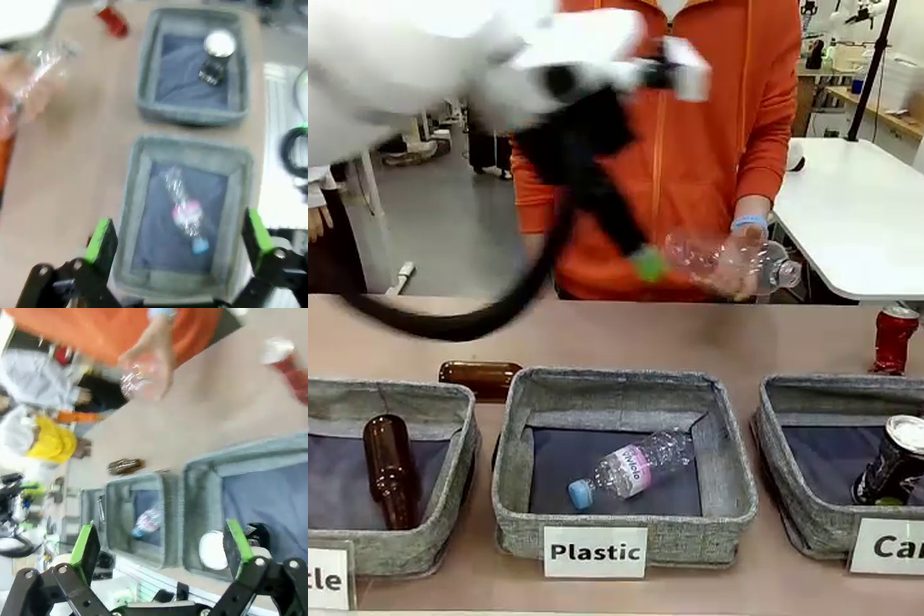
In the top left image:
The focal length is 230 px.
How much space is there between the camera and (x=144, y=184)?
0.46 meters

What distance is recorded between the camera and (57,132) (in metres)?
0.52

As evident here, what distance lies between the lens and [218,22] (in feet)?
1.66

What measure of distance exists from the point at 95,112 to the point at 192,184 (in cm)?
27.1

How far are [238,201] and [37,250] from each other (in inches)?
17.80

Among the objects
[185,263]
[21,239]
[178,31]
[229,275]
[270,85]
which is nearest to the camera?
[229,275]

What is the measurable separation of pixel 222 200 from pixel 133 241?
19.6cm

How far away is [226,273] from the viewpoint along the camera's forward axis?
399mm

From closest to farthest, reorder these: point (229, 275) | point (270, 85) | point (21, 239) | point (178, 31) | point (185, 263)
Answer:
point (229, 275) < point (185, 263) < point (21, 239) < point (178, 31) < point (270, 85)

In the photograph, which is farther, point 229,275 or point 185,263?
point 185,263

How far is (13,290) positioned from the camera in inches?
17.32

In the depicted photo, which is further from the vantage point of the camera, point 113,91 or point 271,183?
point 271,183

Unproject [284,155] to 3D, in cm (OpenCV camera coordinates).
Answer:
(36.6, 0.1, 58.2)

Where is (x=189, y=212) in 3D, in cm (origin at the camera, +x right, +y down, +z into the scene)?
(6.8, 11.0, 43.3)

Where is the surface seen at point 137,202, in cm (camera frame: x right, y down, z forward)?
(-3.2, 9.7, 45.0)

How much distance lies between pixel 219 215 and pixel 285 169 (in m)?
0.29

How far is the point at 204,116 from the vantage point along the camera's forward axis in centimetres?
41.2

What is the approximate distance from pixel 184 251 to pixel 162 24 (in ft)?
1.75

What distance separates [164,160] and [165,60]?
24.5cm

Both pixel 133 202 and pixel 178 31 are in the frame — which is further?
pixel 178 31

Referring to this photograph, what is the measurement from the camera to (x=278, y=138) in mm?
607

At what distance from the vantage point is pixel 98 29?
57.6 centimetres

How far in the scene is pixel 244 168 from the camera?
406mm
